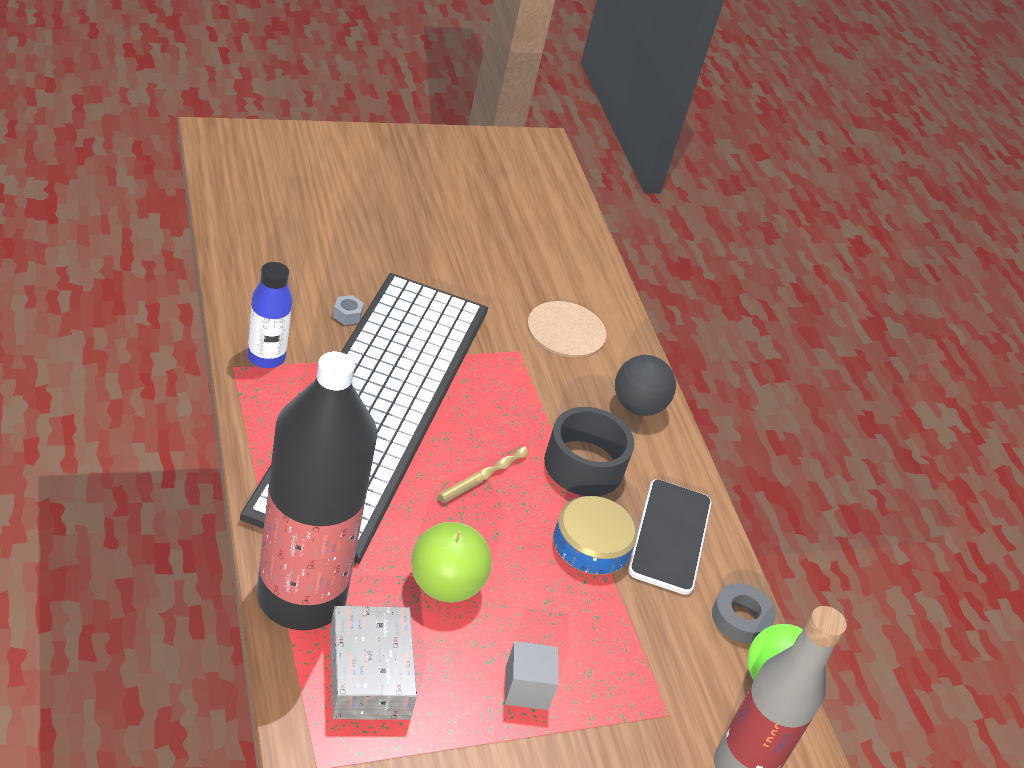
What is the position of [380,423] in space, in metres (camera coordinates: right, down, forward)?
(-0.144, 0.043, 1.523)

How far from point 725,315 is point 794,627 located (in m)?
1.775

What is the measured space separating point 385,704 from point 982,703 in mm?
1534

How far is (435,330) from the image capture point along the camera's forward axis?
1650 millimetres

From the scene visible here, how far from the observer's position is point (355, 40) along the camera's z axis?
3.619m

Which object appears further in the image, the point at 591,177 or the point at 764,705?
the point at 591,177

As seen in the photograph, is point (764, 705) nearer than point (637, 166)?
Yes

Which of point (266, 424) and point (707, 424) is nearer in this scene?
point (266, 424)

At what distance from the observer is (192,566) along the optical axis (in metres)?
2.318

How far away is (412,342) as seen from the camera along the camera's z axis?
1626 mm

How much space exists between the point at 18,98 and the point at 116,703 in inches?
64.07

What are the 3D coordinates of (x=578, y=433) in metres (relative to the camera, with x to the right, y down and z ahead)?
(0.076, 0.056, 1.578)

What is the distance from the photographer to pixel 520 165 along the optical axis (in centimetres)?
196.4

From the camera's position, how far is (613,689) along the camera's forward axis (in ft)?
4.427

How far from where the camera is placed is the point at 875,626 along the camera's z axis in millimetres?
2518

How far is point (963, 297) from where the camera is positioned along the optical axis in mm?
3320

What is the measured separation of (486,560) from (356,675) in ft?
0.588
